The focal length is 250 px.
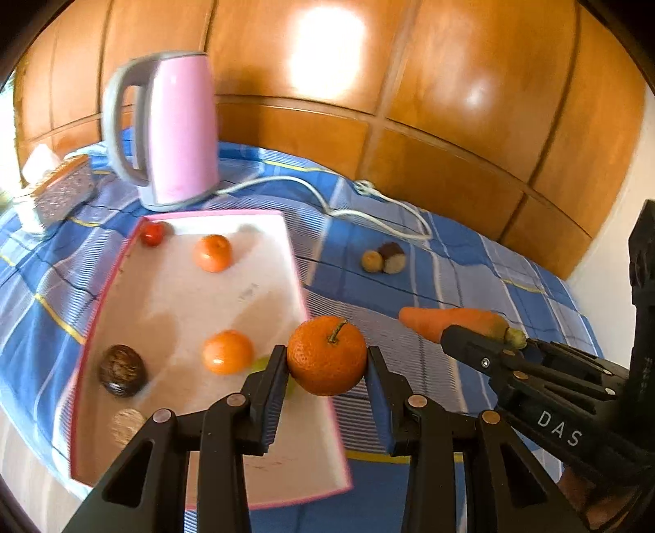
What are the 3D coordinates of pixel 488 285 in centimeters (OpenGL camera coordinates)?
(26.4, 0.0, -34.5)

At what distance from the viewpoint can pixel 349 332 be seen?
11.1cm

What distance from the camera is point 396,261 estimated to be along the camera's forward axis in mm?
308

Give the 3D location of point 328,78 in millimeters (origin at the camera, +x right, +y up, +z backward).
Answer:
(6, 381, -348)

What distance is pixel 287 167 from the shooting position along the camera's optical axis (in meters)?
0.458

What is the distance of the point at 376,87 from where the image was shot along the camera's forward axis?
35.0cm

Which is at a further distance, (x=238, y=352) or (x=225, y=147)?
(x=225, y=147)

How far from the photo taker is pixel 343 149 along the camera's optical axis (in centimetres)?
44.6

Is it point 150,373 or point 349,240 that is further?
point 349,240

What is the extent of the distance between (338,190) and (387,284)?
217 millimetres

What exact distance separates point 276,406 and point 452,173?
53.1 cm

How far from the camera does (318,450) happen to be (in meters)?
0.148

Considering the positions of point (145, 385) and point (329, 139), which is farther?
point (329, 139)

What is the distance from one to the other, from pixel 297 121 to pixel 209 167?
8.04 inches

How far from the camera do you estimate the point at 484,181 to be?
433 mm

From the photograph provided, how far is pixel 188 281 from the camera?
23.0 cm

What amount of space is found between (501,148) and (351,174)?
33.8 cm

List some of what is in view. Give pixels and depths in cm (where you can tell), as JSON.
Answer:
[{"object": "dark wrinkled fruit", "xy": [122, 370], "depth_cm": 12.8}, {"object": "stemmed mandarin", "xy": [326, 355], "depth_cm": 10.2}, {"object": "small red fruit", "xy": [152, 233], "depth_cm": 24.5}, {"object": "pink-rimmed tray", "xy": [295, 262]}, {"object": "pink kettle", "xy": [172, 126], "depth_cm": 23.6}]
